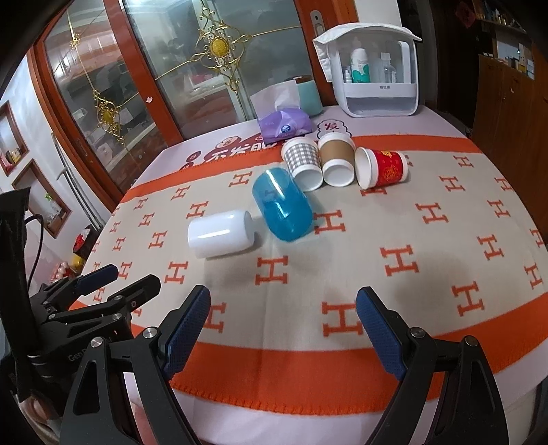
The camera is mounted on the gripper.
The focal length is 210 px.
Please give distance of the brown paper cup at (337, 159) from the white cup at (222, 233). Roughly is fine. Use a full sentence.

Between the brown paper cup at (337, 159) and the white cup at (222, 233), the distance is 22cm.

Before I do anything, I need to know how wide the blue plastic cup at (283, 209) is. Roughly is fine. Use a full sentence.

The true width of the blue plastic cup at (283, 209) is 7cm.

which one is more distant the blue plastic cup at (283, 209) or the checked paper cup at (303, 160)
Use a full sentence.

In this photo, of the blue plastic cup at (283, 209) and the checked paper cup at (303, 160), the more distant one is the checked paper cup.

Can you see whether the white cup at (222, 233) or the teal container at (309, 97) is farther from the camera? Use a full sentence.

Of the pair the white cup at (222, 233) and the teal container at (309, 97), the one farther out is the teal container.

Is the purple tissue pack at (284, 123) nearer to the camera than the red paper cup at (381, 168), or the other way round? Use a full sentence.

Weighing the red paper cup at (381, 168) against the purple tissue pack at (284, 123) for camera distance, the nearer is the red paper cup.

